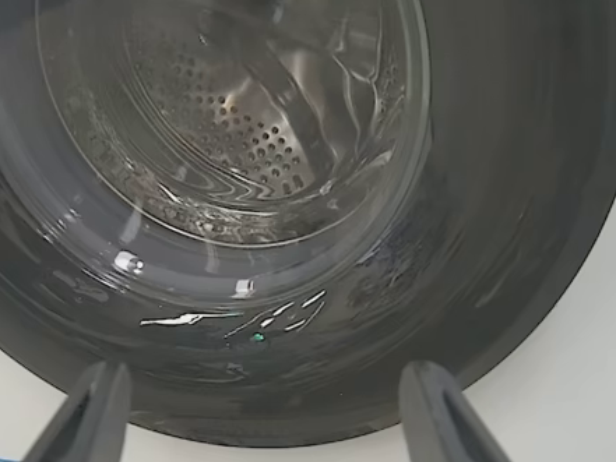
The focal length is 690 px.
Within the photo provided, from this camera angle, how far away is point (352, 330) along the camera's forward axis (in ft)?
1.30

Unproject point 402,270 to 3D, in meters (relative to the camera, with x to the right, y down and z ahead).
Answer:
(0.051, 0.022, 0.380)

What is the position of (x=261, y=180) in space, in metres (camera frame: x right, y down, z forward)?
(-0.030, -0.032, 0.436)

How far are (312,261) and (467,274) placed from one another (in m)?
0.10

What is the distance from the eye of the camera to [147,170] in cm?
44.6

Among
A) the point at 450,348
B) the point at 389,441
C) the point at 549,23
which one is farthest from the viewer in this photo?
the point at 389,441

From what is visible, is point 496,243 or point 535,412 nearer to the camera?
point 496,243

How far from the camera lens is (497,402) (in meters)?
0.43

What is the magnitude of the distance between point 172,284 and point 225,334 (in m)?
0.05

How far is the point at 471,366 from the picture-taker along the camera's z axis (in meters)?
0.37

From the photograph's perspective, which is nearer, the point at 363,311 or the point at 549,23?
the point at 549,23

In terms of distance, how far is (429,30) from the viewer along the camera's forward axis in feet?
1.09

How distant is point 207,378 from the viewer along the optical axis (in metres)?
0.42

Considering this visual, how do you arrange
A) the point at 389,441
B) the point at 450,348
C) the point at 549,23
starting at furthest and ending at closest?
1. the point at 389,441
2. the point at 450,348
3. the point at 549,23

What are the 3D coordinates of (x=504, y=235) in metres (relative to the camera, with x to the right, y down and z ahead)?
(0.095, 0.002, 0.345)

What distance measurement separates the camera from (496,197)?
0.34 m

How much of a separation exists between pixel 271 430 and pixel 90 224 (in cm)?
17.8

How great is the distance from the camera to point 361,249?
0.40 m

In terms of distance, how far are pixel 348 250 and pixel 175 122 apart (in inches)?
5.36

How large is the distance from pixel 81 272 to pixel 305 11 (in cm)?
21.5

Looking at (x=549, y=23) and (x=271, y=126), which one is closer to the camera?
(x=549, y=23)

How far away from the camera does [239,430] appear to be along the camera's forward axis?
43.0 cm

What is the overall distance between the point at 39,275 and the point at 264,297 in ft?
0.50
